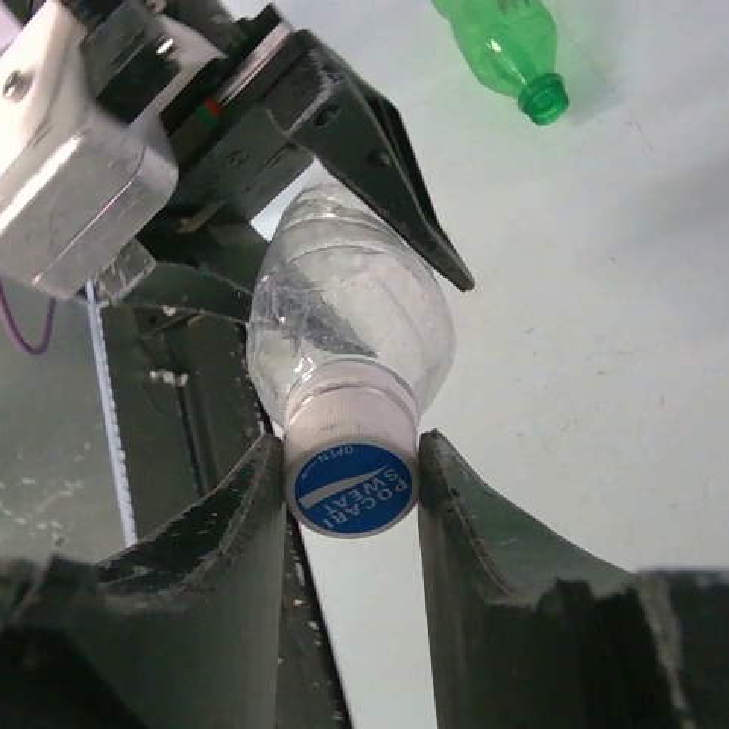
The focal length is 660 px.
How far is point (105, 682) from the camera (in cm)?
4.6
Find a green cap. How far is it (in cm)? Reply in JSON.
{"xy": [545, 99], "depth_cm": 42.5}
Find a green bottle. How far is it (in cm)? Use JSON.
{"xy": [504, 29], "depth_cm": 42.6}
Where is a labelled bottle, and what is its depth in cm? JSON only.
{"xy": [348, 322], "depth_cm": 17.1}
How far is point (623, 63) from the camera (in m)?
0.452
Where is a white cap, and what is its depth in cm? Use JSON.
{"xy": [353, 409], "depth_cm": 13.1}
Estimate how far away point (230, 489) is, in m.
0.105
